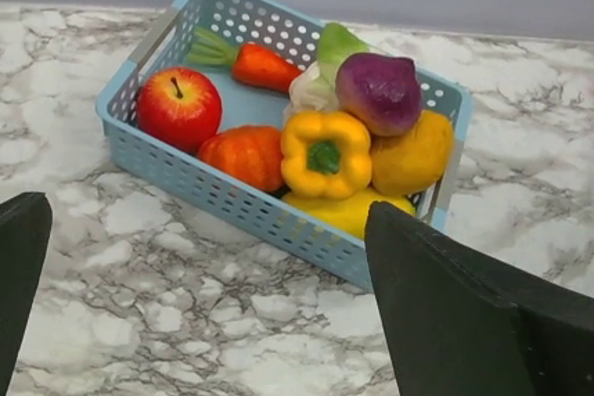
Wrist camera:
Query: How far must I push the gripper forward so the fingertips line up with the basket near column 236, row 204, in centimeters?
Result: 17.5 cm.
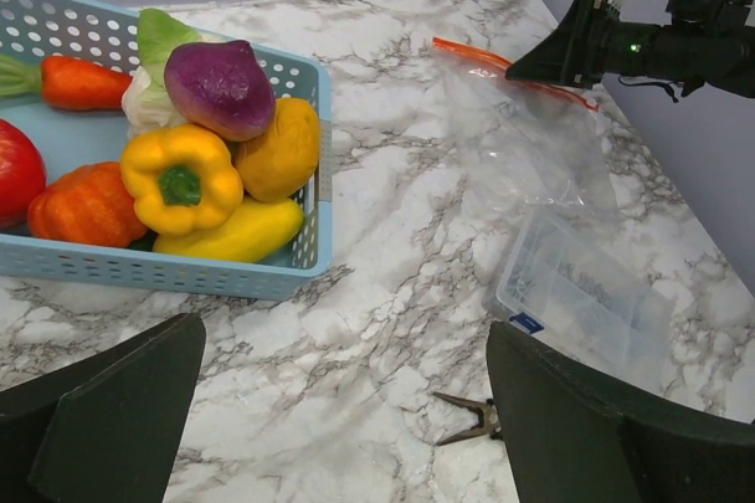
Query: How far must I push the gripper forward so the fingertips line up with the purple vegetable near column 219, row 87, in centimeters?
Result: 20.2 cm.
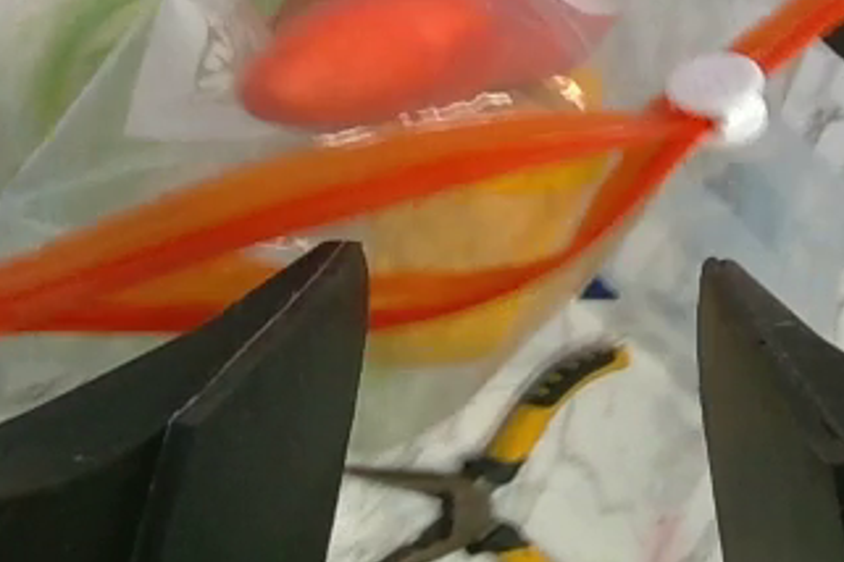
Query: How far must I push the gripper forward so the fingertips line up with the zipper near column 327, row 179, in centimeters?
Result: 1.3 cm.
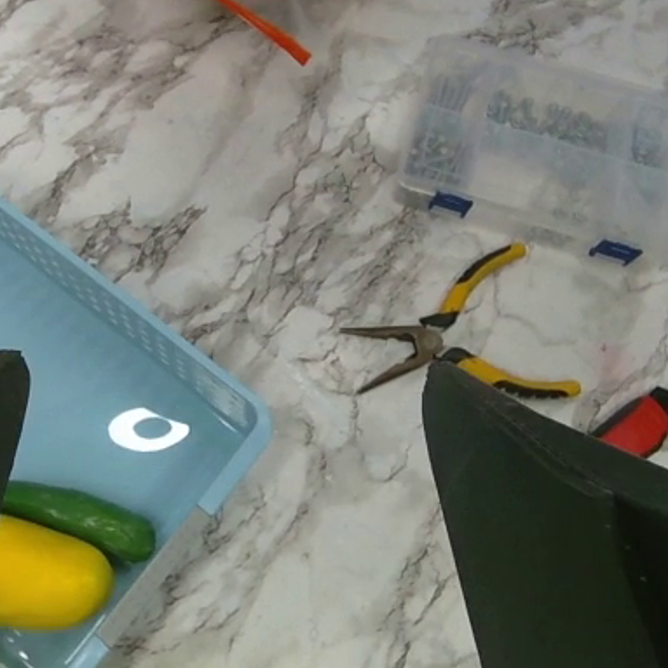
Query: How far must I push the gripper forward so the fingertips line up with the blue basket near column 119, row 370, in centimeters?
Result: 17.7 cm.
